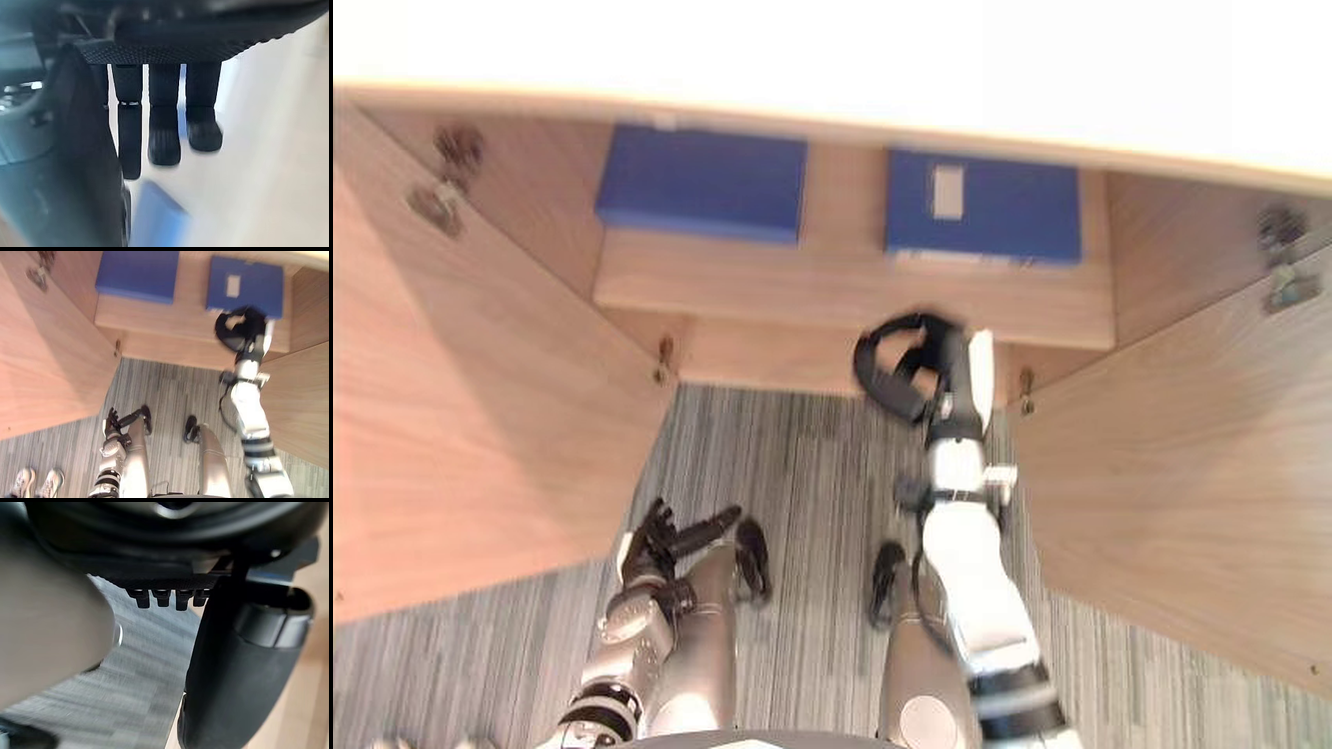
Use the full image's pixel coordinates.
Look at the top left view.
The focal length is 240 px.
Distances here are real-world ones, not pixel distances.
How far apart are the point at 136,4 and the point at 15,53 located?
2.5cm

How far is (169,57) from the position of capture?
0.254 feet

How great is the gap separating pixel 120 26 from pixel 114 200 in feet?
0.154

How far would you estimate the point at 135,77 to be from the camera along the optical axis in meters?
0.128

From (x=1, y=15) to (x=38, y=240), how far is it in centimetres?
4.8

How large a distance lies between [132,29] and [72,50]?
1.4cm

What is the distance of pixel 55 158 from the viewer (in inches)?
1.87

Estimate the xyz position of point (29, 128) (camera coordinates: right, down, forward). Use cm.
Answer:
(-2.5, 0.1, 4.3)

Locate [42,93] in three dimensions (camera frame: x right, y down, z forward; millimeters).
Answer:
(-23, -6, 44)

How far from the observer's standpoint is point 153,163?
0.135 metres

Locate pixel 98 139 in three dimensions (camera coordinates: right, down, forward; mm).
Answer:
(-17, 4, 59)

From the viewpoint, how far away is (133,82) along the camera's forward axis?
5.10 inches

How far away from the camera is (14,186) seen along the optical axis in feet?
0.153

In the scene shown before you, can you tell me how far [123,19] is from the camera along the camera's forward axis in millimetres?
50

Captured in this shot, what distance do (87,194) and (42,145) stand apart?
1.8cm

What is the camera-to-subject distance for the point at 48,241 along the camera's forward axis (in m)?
0.055

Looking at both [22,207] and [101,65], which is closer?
[22,207]

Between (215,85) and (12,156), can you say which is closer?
(12,156)

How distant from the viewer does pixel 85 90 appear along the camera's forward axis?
0.181 feet
